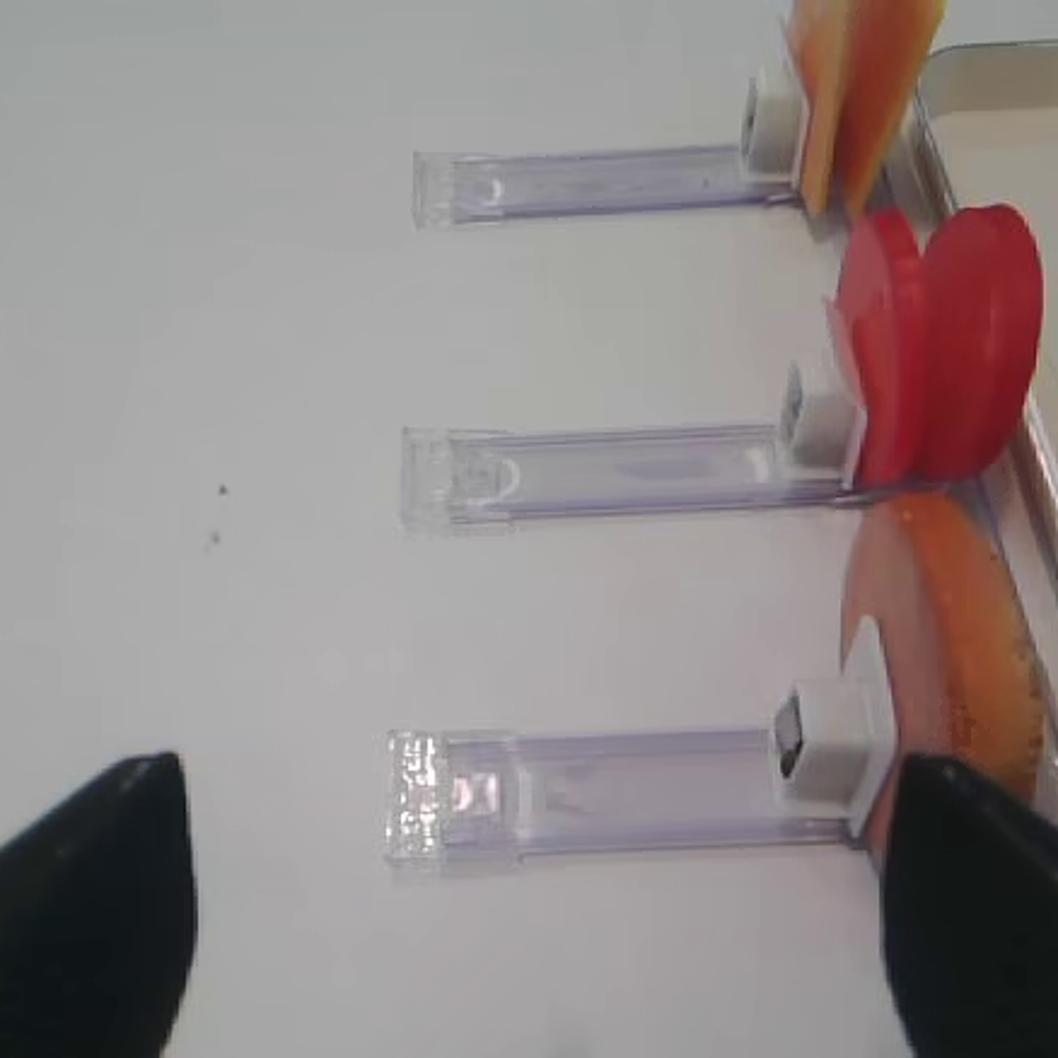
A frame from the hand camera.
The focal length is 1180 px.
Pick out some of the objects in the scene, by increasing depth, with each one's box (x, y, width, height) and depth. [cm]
1. orange round slice: [841, 493, 203, 369]; 24.0 cm
2. white plastic block: [773, 618, 123, 223]; 29.0 cm
3. clear plastic rail: [386, 729, 462, 136]; 33.2 cm
4. red round disc: [918, 205, 126, 276]; 33.4 cm
5. red round disc: [836, 210, 92, 278]; 33.9 cm
6. white plastic block: [783, 353, 77, 116]; 36.4 cm
7. clear plastic rail: [403, 425, 452, 106]; 39.9 cm
8. white plastic block: [739, 24, 70, 162]; 45.7 cm
9. clear plastic rail: [413, 143, 382, 86]; 48.8 cm

